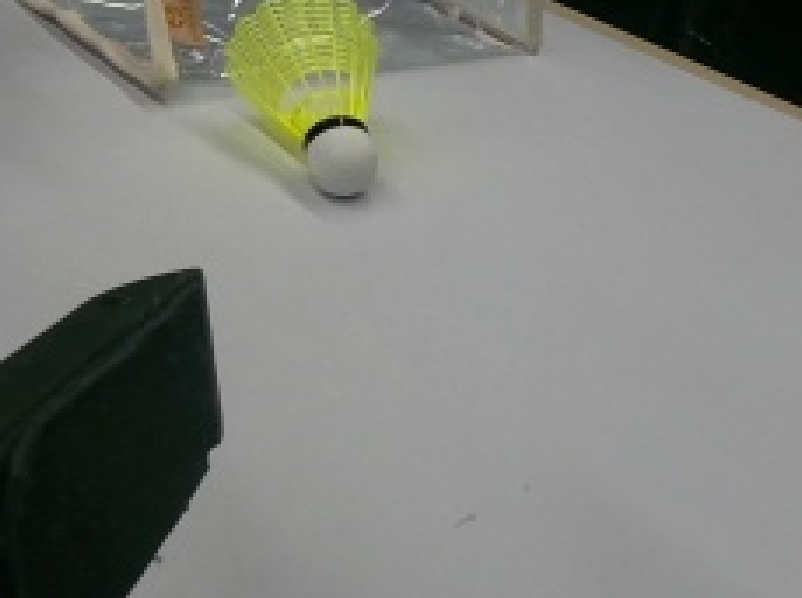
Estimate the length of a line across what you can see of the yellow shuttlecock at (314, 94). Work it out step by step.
True span ≈ 5.3 cm
Edges: (243, 94), (369, 94)
Apparent span = 369 - 243 = 126 px
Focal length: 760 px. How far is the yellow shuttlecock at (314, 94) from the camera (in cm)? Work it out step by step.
Depth = focal length · true span / apparent span = 760 · 5.3 / 126 = 32.0 cm
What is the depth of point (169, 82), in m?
0.327
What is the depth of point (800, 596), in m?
0.177
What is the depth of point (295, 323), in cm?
22.5
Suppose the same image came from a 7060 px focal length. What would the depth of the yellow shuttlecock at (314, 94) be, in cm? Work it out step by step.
Depth = focal length · true span / apparent span = 7060 · 5.3 / 126 = 297.0 cm
